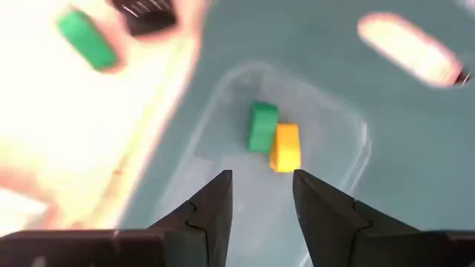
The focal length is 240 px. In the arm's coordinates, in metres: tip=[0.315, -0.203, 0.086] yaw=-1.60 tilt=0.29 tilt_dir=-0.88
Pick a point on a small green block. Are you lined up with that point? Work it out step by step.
Small green block: pixel (261, 127)
Spot straight below the gripper: (228, 142)
Error right in the image: about 0.022 m
Error up in the image: about 0.015 m
Image right, in the arm's axes = (cos(yaw), sin(yaw)) = (cos(-1.60), sin(-1.60)) = (-0.029, -1.000)
Image up, in the arm's axes = (-sin(yaw), cos(yaw)) = (1.000, -0.029)
Move = error right * image right + error up * image up = 0.022 * (-0.029, -1.000) + 0.015 * (1.000, -0.029) = (0.014, -0.022) m
Goal = tip + move = (0.315, -0.203) + (0.014, -0.022) = (0.329, -0.225) m
Length of the move = sqrt(0.014^2 + (-0.022)^2) = 0.026 m
Lined up (within 0.02 m)? 0.026 >= 0.02, so no
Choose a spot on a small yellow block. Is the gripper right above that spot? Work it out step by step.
Small yellow block: pixel (286, 147)
Spot straight below the gripper: (228, 142)
Error right in the image: about 0.039 m
Error up in the image: about 0.000 m
Image right, in the arm's axes = (cos(yaw), sin(yaw)) = (cos(-1.60), sin(-1.60)) = (-0.029, -1.000)
Image up, in the arm's axes = (-sin(yaw), cos(yaw)) = (1.000, -0.029)
Move = error right * image right + error up * image up = 0.039 * (-0.029, -1.000) + 0.000 * (1.000, -0.029) = (-0.001, -0.039) m
Goal = tip + move = (0.315, -0.203) + (-0.001, -0.039) = (0.314, -0.242) m
Length of the move = sqrt((-0.001)^2 + (-0.039)^2) = 0.039 m
Lined up (within 0.02 m)? 0.039 >= 0.02, so no
